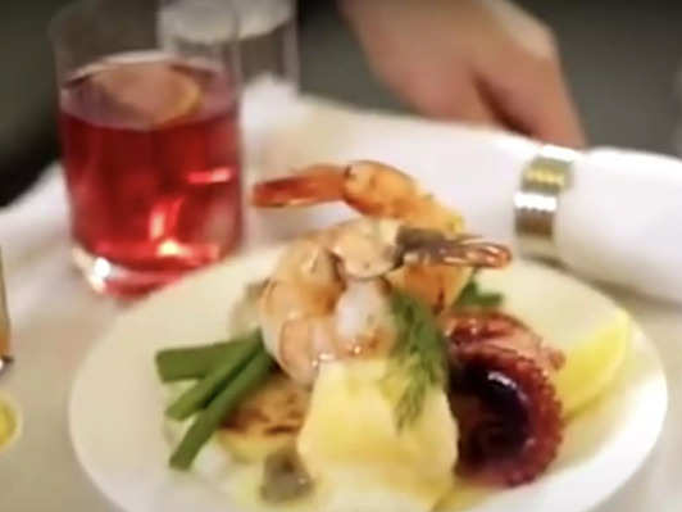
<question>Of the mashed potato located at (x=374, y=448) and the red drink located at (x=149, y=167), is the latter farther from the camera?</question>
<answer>Yes</answer>
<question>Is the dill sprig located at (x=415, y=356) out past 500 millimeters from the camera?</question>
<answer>Yes</answer>
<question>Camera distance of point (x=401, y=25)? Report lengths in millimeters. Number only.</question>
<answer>1260</answer>
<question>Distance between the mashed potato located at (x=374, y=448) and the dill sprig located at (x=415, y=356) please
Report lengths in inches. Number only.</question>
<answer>1.5</answer>
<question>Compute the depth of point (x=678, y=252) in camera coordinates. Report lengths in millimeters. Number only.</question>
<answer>1058</answer>
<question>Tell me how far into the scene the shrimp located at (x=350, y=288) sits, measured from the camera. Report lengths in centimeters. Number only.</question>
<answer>93.6</answer>
